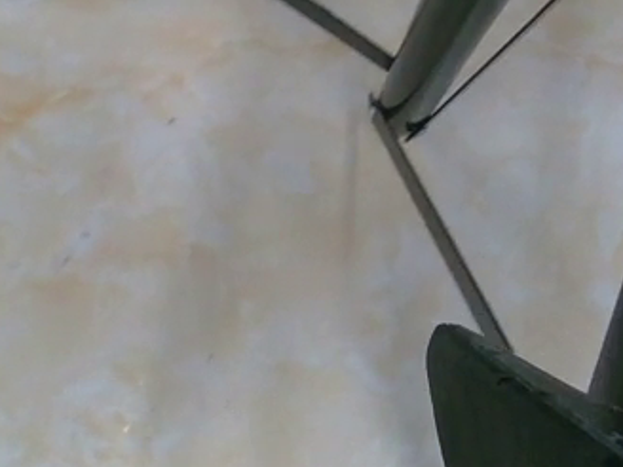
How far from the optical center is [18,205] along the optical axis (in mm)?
307

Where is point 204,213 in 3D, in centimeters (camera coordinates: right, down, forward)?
(-4.2, -0.8, 31.1)

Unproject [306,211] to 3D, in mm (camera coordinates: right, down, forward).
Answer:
(-3, -8, 313)

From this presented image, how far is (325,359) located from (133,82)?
0.130 metres

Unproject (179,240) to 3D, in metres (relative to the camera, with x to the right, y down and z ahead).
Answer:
(-0.051, 0.003, 0.309)

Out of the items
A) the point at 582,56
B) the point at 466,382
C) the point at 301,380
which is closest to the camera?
the point at 466,382

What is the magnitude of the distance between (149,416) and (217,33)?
15.0 centimetres

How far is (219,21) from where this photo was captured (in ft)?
1.057

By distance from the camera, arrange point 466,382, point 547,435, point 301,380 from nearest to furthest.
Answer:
point 547,435, point 466,382, point 301,380

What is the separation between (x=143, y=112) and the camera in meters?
0.315

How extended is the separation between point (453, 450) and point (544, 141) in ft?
0.674

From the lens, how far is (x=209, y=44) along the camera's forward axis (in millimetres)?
320

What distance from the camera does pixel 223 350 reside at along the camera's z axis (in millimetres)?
304

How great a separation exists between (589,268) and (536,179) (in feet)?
0.124

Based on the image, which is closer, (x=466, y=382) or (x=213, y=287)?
(x=466, y=382)

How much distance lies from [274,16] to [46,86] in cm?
9.4

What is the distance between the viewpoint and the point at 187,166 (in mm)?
313

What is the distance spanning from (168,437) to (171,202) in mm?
88

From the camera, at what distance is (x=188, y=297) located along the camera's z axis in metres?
0.306

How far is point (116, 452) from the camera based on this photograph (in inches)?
11.67

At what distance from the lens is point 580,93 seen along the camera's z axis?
12.81 inches

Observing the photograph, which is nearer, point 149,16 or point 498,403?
point 498,403

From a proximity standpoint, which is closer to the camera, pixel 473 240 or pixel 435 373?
pixel 435 373
